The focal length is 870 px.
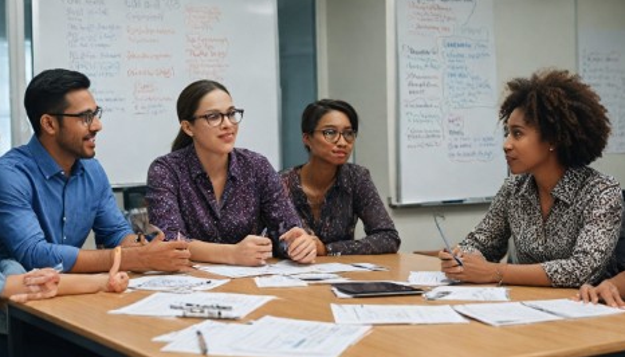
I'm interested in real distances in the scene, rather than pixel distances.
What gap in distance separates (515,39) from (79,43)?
9.78 feet

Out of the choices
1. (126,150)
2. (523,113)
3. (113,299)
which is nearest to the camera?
(113,299)

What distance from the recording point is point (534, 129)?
8.55 ft

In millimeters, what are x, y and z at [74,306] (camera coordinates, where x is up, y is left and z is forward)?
(-317, 588, 2132)

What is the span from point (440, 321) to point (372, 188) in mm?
1599

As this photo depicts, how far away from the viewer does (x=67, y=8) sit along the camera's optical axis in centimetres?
520

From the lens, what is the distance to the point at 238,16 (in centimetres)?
581

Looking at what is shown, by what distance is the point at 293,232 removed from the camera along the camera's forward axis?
293cm

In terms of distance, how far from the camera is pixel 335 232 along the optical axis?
3421 millimetres

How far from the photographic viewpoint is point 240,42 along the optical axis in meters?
5.81

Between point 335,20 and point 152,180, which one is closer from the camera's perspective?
point 152,180

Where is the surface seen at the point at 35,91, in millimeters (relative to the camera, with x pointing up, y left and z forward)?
(284, 911, 2821)

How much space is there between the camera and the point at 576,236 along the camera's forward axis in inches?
100

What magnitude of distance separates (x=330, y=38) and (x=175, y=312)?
4.40 meters

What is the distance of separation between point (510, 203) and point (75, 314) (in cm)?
141

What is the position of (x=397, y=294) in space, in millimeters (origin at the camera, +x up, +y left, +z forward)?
(-296, -217, 2251)

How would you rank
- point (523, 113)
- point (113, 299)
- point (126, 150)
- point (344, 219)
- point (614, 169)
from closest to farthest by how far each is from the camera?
point (113, 299)
point (523, 113)
point (344, 219)
point (126, 150)
point (614, 169)

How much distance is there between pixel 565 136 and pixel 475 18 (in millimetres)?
3476

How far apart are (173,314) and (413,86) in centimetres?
392

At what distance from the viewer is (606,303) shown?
2.14m

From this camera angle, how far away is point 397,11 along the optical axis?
5.57m

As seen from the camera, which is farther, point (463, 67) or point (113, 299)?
point (463, 67)

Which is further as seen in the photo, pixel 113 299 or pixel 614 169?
pixel 614 169
